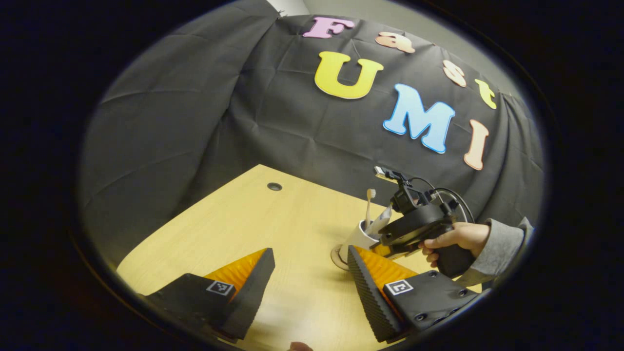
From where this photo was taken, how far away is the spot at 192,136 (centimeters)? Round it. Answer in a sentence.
Along the camera's viewing axis, the spot at 192,136 is 66 cm out.
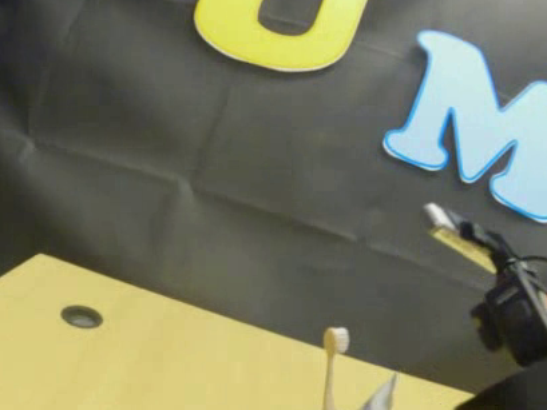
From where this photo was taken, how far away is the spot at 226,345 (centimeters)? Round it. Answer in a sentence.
Along the camera's viewing axis, the spot at 226,345 is 64 cm out.
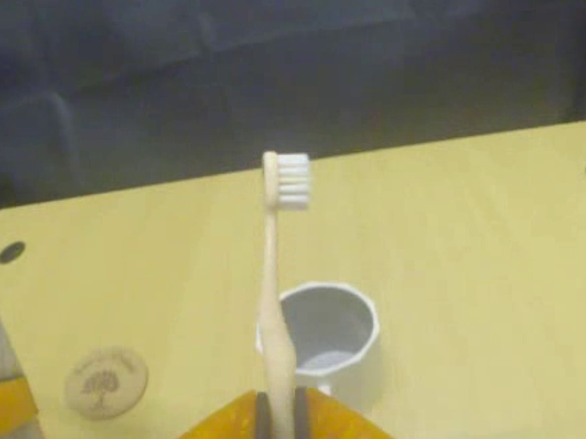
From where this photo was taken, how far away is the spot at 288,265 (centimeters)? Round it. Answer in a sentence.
Along the camera's viewing axis, the spot at 288,265 is 45 cm out.
